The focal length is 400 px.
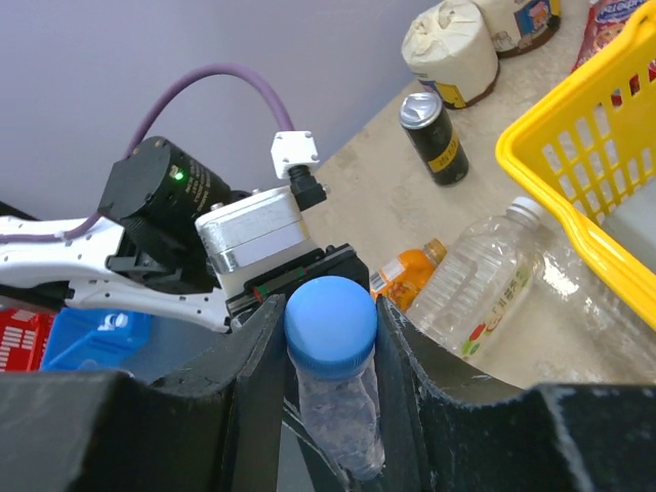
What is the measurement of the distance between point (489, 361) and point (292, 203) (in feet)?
1.31

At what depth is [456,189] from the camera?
59.5cm

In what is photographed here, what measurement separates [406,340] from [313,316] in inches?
1.58

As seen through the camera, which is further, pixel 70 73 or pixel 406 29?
pixel 406 29

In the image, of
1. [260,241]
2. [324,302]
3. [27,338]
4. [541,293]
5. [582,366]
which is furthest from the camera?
[27,338]

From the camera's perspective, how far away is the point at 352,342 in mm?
125

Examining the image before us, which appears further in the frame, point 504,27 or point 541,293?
point 504,27

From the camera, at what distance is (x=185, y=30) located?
56.2 centimetres

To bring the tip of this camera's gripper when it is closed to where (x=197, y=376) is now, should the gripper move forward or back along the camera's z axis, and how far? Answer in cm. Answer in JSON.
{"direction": "back", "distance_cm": 7.5}

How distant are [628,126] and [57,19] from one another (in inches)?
25.67

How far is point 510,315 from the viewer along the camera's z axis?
48.8 centimetres

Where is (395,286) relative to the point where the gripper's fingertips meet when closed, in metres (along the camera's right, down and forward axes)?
(0.079, 0.027, 0.382)

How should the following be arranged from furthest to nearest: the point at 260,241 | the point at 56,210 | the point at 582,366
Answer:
1. the point at 56,210
2. the point at 582,366
3. the point at 260,241

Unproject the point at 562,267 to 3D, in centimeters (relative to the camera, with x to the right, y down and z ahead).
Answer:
(26.8, 1.8, 47.5)

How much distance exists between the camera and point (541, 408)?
0.03 metres

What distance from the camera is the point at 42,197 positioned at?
2.141 feet

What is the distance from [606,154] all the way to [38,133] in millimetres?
729

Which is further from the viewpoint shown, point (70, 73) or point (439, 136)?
point (70, 73)

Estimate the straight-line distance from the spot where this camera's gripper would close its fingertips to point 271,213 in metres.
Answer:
0.05

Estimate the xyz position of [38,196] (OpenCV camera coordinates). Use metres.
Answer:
(-0.485, -0.091, 0.649)

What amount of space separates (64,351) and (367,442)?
91.2 cm

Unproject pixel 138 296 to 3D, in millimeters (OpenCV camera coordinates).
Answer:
(-236, 53, 479)

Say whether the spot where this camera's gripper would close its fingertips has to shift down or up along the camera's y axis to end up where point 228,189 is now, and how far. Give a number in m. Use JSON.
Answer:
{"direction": "up", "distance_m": 0.060}

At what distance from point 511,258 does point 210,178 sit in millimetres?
340

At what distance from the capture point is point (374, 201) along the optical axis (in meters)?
0.68

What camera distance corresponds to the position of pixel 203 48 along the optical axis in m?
0.58

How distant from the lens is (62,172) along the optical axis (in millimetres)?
636
